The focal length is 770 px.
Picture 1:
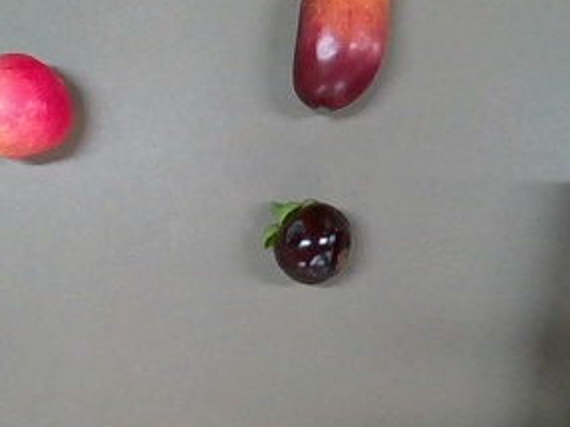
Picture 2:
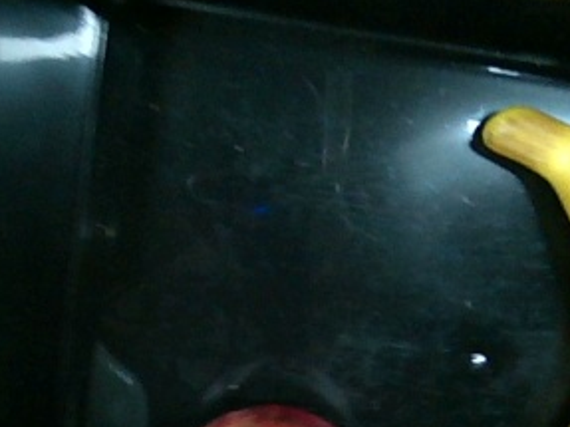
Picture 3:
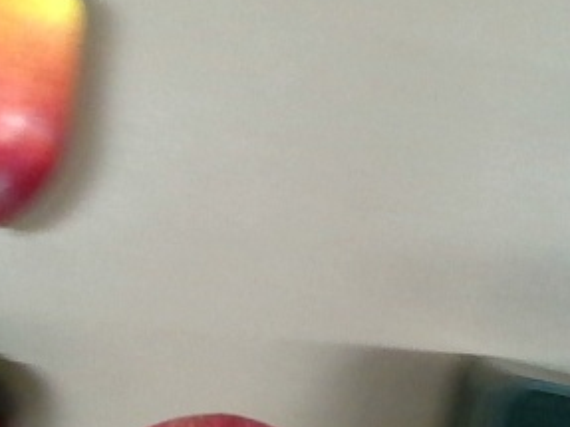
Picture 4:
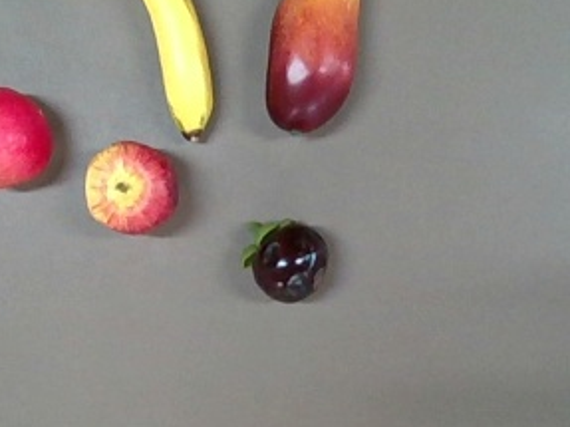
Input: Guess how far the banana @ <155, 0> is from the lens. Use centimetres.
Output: 58.6
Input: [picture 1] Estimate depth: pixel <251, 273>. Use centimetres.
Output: 61.2
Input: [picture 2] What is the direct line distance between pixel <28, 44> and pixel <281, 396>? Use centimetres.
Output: 14.6
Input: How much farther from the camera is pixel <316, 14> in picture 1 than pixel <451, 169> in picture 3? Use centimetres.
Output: 17.1
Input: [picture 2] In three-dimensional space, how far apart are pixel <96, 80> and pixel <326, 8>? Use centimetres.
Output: 8.2
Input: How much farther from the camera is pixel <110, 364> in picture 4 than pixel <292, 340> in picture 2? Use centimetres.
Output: 35.3
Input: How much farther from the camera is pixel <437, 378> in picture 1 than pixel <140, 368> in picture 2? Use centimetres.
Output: 33.5
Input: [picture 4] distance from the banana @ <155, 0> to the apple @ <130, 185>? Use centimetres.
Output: 13.8
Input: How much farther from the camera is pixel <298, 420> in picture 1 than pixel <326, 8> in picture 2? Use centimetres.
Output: 35.4
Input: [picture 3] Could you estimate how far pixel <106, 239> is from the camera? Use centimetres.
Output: 39.7
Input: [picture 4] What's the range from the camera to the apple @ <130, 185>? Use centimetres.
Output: 56.3
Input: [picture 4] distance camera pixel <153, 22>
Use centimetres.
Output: 59.5
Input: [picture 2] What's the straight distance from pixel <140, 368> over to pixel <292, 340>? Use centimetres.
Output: 5.7
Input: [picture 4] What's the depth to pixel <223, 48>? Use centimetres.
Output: 62.3
